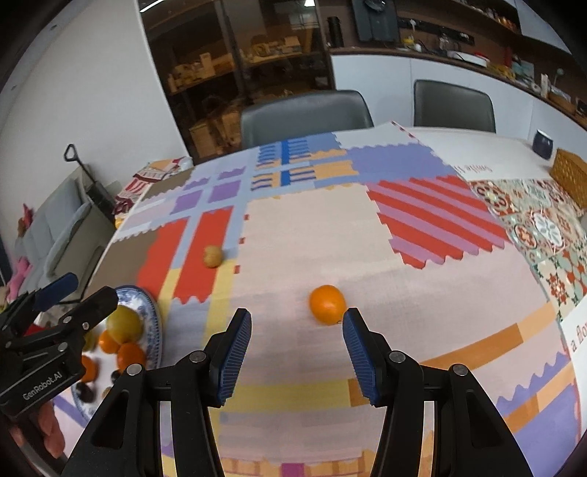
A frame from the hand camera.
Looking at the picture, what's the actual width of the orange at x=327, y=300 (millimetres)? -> My estimate is 30 mm.
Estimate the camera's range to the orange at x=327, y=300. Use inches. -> Close to 7.4 in.
